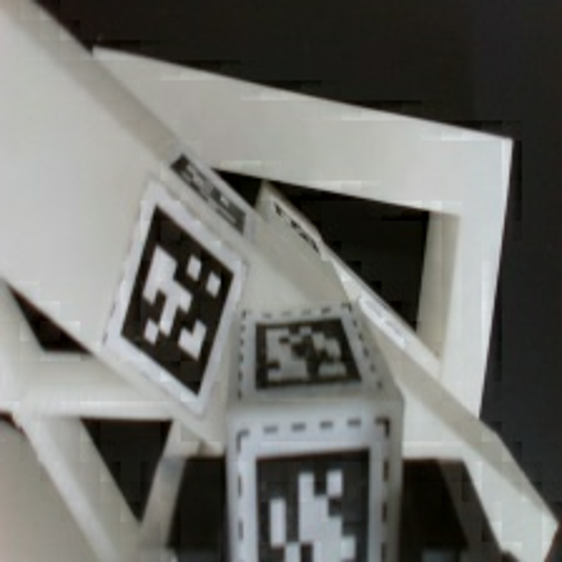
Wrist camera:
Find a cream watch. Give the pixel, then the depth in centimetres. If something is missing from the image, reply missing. missing
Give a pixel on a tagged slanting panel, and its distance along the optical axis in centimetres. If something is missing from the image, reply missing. (181, 289), 9.9 cm
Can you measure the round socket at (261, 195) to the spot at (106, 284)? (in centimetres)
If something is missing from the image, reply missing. missing
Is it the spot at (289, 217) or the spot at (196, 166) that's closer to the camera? The spot at (196, 166).
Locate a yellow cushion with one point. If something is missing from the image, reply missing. missing
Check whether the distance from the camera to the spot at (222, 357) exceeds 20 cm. No.
